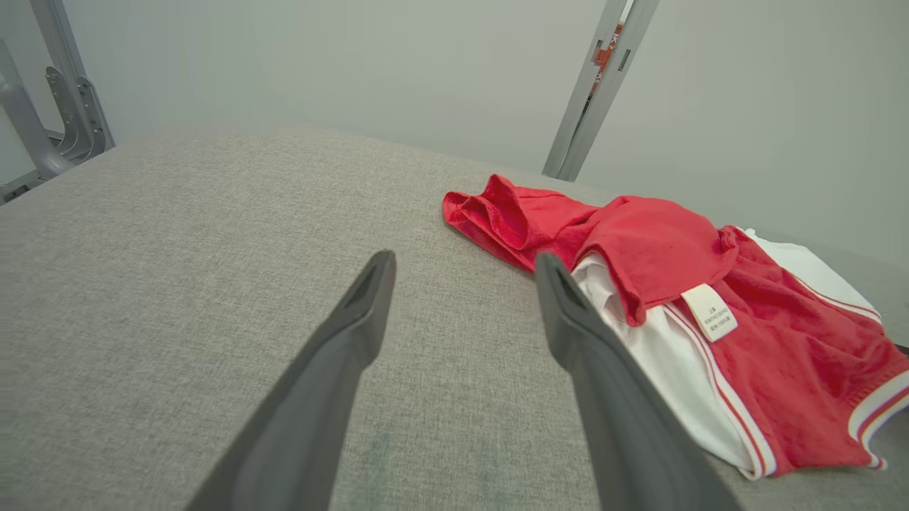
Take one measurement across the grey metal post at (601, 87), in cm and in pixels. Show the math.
True size ≈ 7.8 cm
Edges: (578, 77), (616, 94)
Size in the image = √((616 - 578)² + (94 - 77)²) = 42 px
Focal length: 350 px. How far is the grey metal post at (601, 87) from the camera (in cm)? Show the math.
Depth = focal length × true size / size in the image = 350 × 7.8 / 42 = 65.0 cm
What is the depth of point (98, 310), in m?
0.170
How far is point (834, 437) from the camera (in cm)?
17.6
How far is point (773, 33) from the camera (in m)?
0.545
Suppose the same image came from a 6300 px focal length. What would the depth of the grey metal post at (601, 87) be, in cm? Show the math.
Depth = focal length × true size / size in the image = 6300 × 7.8 / 42 = 1170.0 cm
